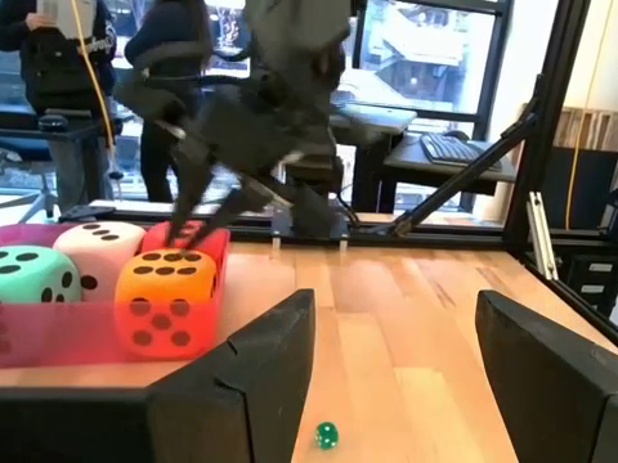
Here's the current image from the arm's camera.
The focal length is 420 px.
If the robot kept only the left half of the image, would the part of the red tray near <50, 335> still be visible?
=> Yes
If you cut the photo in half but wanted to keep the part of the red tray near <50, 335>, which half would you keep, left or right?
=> Left
